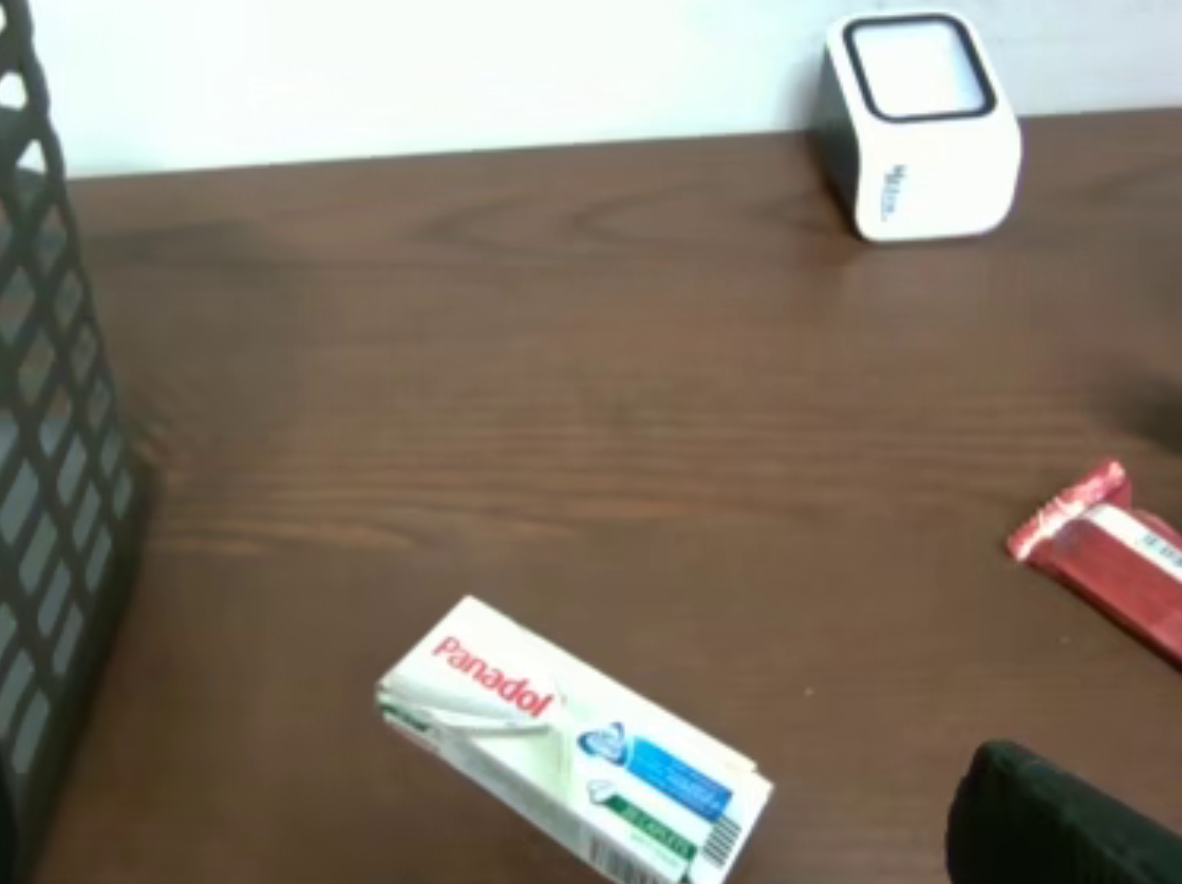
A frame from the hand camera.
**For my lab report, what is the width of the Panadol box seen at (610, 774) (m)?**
0.053 m.

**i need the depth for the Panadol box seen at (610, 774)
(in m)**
0.327 m.

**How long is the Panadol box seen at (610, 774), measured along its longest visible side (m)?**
0.128 m.

